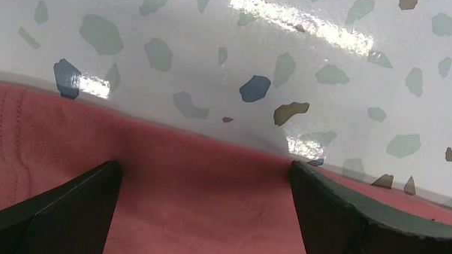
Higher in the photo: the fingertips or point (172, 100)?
point (172, 100)
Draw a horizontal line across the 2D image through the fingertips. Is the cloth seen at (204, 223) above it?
no
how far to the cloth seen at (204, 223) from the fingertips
roughly 3.5cm
